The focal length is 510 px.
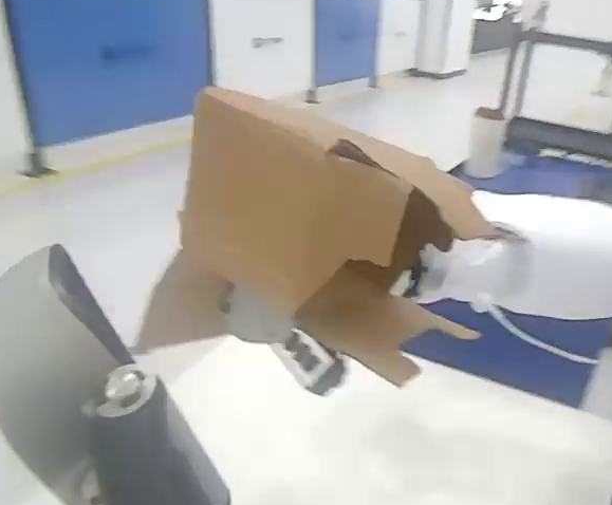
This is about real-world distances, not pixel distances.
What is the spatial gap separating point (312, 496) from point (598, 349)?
0.507 metres

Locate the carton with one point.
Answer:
(278, 214)

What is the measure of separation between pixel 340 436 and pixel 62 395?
577mm

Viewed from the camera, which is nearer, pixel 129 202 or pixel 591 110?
pixel 129 202

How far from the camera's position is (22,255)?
95.97 inches

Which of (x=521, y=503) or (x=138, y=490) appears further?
(x=521, y=503)

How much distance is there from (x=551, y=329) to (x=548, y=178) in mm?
499

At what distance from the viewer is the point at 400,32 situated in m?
6.042

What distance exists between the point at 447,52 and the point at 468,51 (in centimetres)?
53.8

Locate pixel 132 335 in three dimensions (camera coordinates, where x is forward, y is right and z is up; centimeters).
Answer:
(191.4, -59.6, -29.0)

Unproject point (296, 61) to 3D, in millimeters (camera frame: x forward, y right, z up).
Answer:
(4831, -88, 1781)

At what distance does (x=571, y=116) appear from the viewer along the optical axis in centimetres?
473.7

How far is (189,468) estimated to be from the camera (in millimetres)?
79

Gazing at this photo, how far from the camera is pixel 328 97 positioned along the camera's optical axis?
540.8 cm

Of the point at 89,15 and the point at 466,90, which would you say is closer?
the point at 89,15

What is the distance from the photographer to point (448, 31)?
6.225m

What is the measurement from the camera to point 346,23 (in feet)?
17.110

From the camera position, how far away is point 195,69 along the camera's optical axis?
396.4cm
